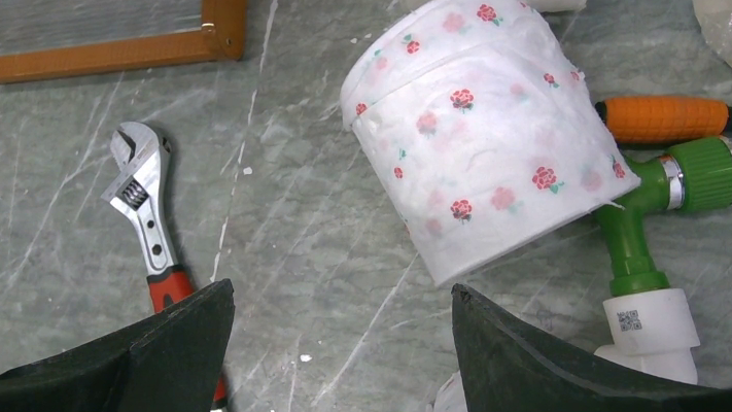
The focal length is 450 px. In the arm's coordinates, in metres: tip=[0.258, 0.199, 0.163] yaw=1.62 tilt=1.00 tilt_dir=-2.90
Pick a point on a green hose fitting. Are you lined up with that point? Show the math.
Green hose fitting: at (695, 178)
Where the gripper would land if it went straight down: (415, 287)
Gap right in the picture ≈ 0.151 m
Gap up in the picture ≈ 0.056 m
Picture right, in the arm's axes = (cos(yaw), sin(yaw)) = (cos(1.62), sin(1.62)) = (-0.049, 0.999)
Picture up, in the arm's axes = (-sin(yaw), cos(yaw)) = (-0.999, -0.049)
Move = gap right × picture right + gap up × picture up = 0.151 × (-0.049, 0.999) + 0.056 × (-0.999, -0.049) = (-0.063, 0.148) m
Goal = tip + move = (0.258, 0.199) + (-0.063, 0.148) = (0.195, 0.347) m
Length of the move = √((-0.063)² + 0.148²) = 0.161 m
Lined up (within 0.02 m)? 0.161 ≥ 0.02, so no
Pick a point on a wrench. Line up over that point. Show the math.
Wrench: at (140, 147)
Where the gripper would land if it went straight down: (415, 287)
Gap right in the picture ≈ -0.208 m
Gap up in the picture ≈ 0.106 m
Picture right, in the arm's axes = (cos(yaw), sin(yaw)) = (cos(1.62), sin(1.62)) = (-0.049, 0.999)
Picture up, in the arm's axes = (-sin(yaw), cos(yaw)) = (-0.999, -0.049)
Move = gap right × picture right + gap up × picture up = -0.208 × (-0.049, 0.999) + 0.106 × (-0.999, -0.049) = (-0.096, -0.213) m
Goal = tip + move = (0.258, 0.199) + (-0.096, -0.213) = (0.162, -0.014) m
Length of the move = √((-0.096)² + (-0.213)²) = 0.234 m
Lined up to begin with (within 0.02 m)? 0.234 ≥ 0.02, so no
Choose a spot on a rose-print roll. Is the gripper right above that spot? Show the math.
Rose-print roll: at (471, 116)
Where the gripper would land if it went straight down: (415, 287)
Gap right in the picture ≈ 0.043 m
Gap up in the picture ≈ 0.074 m
Picture right, in the arm's axes = (cos(yaw), sin(yaw)) = (cos(1.62), sin(1.62)) = (-0.049, 0.999)
Picture up, in the arm's axes = (-sin(yaw), cos(yaw)) = (-0.999, -0.049)
Move = gap right × picture right + gap up × picture up = 0.043 × (-0.049, 0.999) + 0.074 × (-0.999, -0.049) = (-0.076, 0.039) m
Goal = tip + move = (0.258, 0.199) + (-0.076, 0.039) = (0.182, 0.238) m
Length of the move = √((-0.076)² + 0.039²) = 0.085 m
Lined up (within 0.02 m)? 0.085 ≥ 0.02, so no
